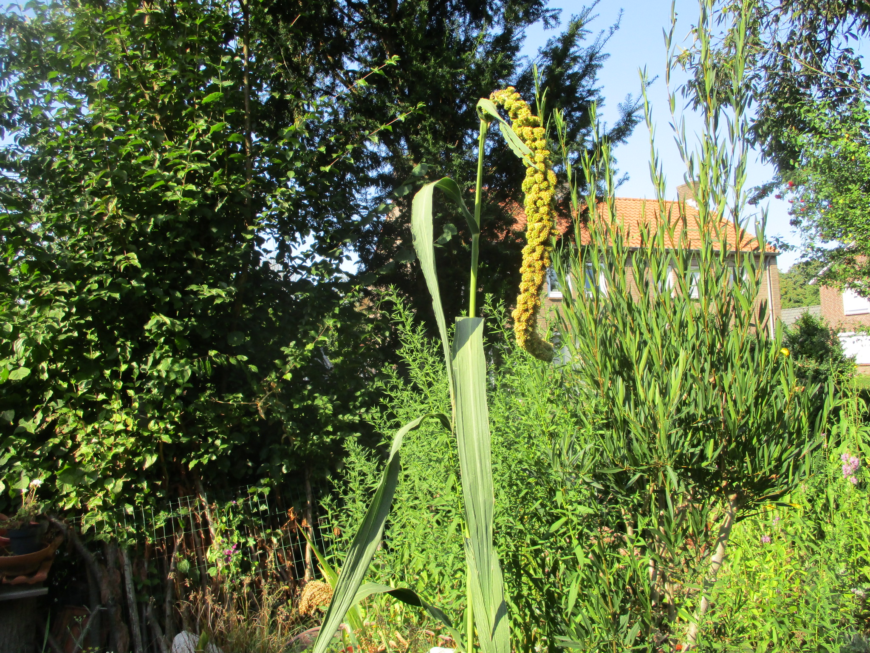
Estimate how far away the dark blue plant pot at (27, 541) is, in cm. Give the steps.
Endpoints: (7, 535), (40, 535)
Real size ~ 16.3 cm
Apparent size = 40 - 7 = 33 px
Focal length ~ 550 px
Distance = focal length * real size / apparent size = 550 * 16.3 / 33 = 271.7 cm
